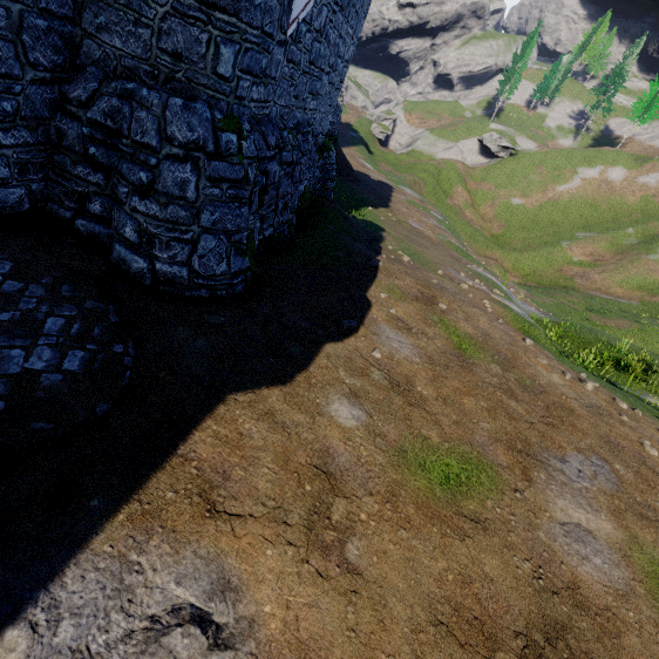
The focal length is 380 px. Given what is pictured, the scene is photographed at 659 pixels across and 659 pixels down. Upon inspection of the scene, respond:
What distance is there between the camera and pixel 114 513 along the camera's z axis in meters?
3.32

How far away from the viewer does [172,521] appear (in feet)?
11.3

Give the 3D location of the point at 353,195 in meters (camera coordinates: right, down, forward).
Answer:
(1.66, -9.45, 25.88)

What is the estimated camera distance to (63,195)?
654 cm

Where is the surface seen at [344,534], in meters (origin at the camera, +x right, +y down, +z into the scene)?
(0.15, 2.13, 4.04)

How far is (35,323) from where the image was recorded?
4672 mm

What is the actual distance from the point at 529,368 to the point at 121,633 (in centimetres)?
901

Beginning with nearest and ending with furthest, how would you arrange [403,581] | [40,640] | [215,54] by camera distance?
[40,640] < [403,581] < [215,54]

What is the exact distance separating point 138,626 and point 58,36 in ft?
25.7

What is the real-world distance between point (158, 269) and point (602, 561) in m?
7.61

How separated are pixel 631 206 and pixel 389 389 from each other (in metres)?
74.1

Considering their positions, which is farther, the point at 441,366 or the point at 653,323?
the point at 653,323

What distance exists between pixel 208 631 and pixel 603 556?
17.1 ft

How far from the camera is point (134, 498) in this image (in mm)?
3475

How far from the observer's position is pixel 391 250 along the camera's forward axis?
47.8 feet

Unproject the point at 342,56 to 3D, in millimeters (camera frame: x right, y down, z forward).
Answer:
(434, -8909, 11825)

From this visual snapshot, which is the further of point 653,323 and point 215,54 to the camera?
point 653,323

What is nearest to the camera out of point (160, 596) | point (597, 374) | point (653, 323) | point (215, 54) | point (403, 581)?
point (160, 596)

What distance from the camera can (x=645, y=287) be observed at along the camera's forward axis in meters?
46.2

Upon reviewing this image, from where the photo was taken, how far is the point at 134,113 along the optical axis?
18.7 ft

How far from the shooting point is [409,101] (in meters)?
77.4

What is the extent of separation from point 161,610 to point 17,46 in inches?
287

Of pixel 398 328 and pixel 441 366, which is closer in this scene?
pixel 441 366
